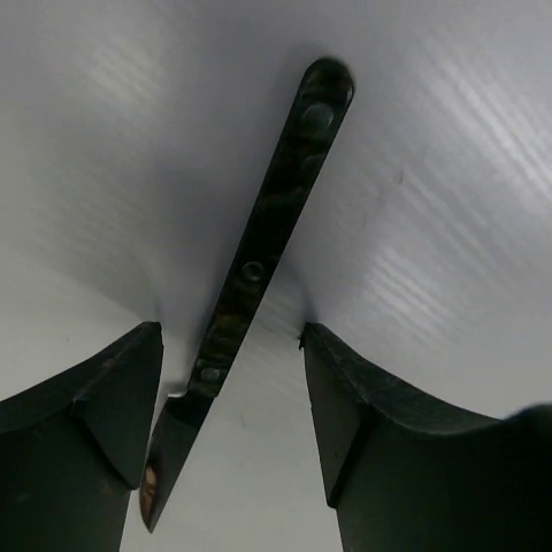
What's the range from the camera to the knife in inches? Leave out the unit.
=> 4.0
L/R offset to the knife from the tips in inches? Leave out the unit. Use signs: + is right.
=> 0.9
